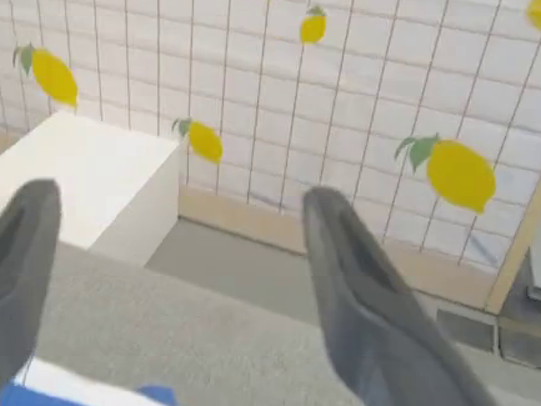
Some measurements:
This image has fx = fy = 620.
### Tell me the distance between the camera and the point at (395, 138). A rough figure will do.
79 cm

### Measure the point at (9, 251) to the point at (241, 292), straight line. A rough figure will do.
80 cm

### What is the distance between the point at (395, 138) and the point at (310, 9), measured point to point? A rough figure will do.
19 cm

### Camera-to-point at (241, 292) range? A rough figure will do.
88 cm

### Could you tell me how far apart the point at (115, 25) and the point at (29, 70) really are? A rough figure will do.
19 cm

